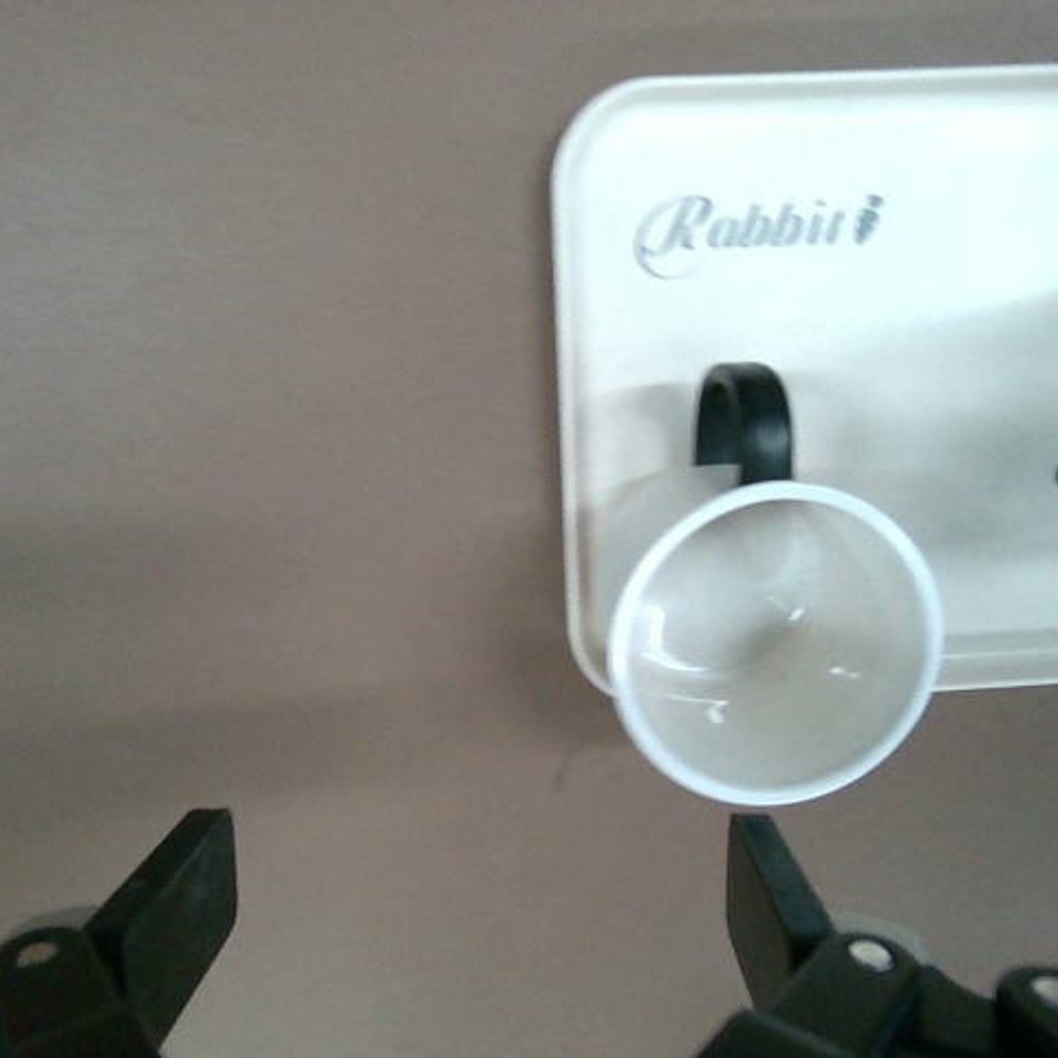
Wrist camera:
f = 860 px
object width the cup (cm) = 9
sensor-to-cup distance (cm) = 33
